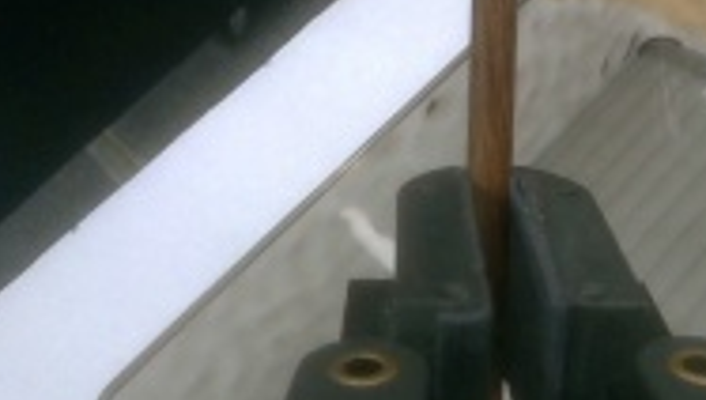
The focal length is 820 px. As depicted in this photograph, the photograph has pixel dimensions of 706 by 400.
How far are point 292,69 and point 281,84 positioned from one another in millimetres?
10

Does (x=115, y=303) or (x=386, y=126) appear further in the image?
(x=115, y=303)

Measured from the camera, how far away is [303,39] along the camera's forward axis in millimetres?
424

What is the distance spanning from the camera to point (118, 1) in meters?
1.115

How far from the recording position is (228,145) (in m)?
0.400

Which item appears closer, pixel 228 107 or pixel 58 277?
pixel 58 277

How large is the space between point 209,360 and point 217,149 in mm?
156

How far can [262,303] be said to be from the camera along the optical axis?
27.0 cm

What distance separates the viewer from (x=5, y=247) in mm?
1414

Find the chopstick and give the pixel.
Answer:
(492, 9)

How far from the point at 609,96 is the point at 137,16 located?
0.931 metres

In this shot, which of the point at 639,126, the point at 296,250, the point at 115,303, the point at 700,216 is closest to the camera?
the point at 296,250

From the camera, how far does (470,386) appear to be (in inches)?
2.91

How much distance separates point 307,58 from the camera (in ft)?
1.362

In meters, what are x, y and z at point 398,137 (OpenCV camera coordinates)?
(0.016, -0.021, 0.274)

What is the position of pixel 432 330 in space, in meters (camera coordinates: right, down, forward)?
(0.007, 0.012, 0.074)

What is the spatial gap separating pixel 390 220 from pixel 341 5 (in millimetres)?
177

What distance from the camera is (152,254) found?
0.376m
